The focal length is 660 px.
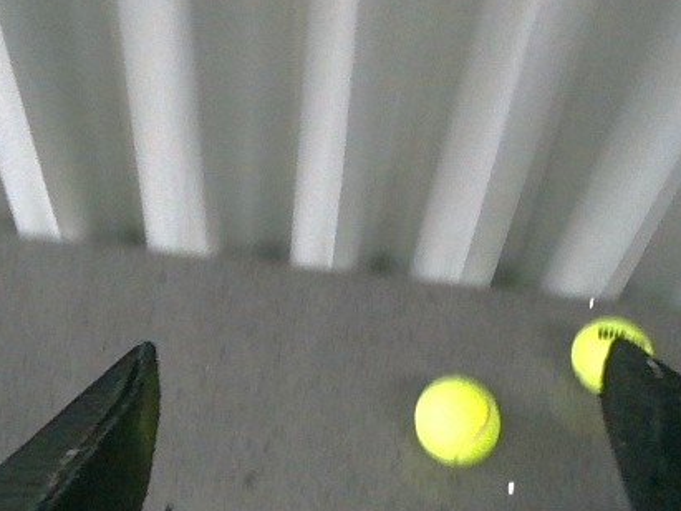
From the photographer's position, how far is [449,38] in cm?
53.5

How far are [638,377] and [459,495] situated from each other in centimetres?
47.1

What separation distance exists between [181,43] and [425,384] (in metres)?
0.36

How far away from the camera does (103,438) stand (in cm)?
7.8

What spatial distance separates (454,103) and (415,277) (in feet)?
0.69

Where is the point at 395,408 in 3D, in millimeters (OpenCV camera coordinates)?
(47, 133, 584)

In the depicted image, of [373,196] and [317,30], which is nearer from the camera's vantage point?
[317,30]

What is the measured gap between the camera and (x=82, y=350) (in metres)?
0.59

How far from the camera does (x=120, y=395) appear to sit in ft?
0.28

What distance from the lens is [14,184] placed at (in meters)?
0.64

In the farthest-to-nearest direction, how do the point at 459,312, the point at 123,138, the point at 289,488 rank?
1. the point at 459,312
2. the point at 123,138
3. the point at 289,488

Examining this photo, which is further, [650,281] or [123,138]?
[650,281]

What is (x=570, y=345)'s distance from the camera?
668mm

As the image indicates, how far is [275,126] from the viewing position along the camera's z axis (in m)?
0.60

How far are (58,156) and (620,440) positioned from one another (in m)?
0.62

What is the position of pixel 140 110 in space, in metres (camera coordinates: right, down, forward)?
(-0.181, -0.131, 0.584)

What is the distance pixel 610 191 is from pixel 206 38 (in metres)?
0.39

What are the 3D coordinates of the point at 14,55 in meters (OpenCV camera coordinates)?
(-0.273, -0.167, 0.532)

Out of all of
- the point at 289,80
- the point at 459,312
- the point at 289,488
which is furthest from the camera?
the point at 459,312

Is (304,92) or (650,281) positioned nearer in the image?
(304,92)

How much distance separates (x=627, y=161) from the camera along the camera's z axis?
603 mm

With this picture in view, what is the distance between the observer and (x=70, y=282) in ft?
2.14

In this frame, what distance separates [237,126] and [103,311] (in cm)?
22.1
